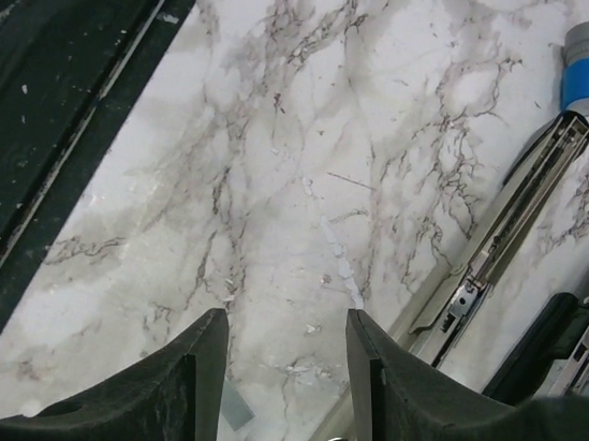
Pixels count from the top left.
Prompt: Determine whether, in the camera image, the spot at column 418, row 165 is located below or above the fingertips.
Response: Above

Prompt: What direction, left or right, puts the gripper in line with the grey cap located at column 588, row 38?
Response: Right

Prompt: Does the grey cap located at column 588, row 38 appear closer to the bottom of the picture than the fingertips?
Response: No

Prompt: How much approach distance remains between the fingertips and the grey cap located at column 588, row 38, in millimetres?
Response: ~245 millimetres

